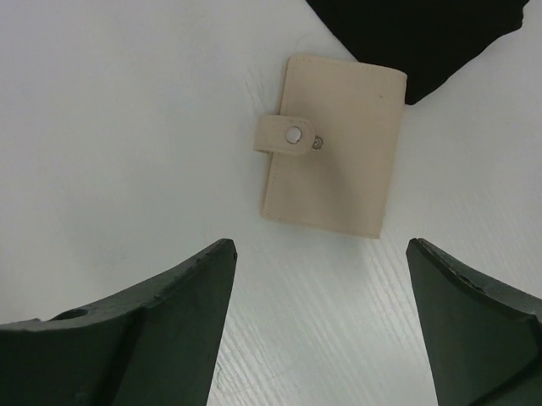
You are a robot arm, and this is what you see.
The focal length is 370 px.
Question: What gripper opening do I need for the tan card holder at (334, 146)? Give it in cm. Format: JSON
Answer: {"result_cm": 8.5}

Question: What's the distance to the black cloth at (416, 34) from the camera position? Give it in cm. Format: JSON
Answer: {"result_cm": 23.2}

